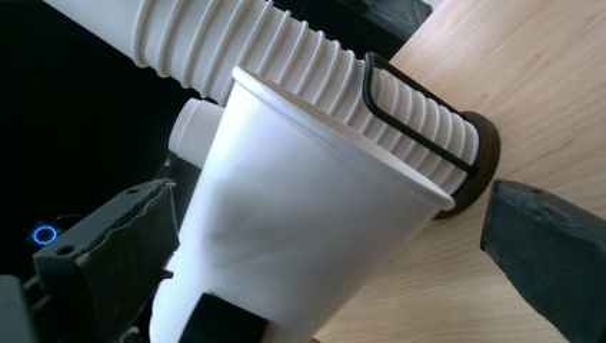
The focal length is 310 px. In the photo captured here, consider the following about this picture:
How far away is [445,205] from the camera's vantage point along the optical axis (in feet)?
0.300

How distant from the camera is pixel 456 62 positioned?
1.179 feet

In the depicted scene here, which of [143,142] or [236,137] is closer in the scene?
[236,137]

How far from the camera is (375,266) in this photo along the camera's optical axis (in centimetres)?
9.9

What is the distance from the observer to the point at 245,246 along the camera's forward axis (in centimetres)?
9.3

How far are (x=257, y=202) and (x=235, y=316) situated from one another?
0.037 m

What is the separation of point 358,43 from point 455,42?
48.36 inches

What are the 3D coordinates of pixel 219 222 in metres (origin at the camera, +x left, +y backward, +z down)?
(0.026, -0.096, 0.016)

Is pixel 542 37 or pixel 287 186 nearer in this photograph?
pixel 287 186

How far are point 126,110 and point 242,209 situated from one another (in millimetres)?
1273

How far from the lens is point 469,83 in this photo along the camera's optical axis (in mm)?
321

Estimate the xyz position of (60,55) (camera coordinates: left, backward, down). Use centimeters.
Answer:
(82.7, -105.7, -39.8)

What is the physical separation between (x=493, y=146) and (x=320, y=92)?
0.148 meters

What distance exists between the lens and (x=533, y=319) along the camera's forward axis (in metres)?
0.177

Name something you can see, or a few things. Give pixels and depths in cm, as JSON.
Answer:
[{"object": "cup", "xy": [300, 215], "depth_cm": 8.5}]

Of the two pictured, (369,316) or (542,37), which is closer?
(542,37)

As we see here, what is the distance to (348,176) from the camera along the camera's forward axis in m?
0.079

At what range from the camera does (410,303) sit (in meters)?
0.269
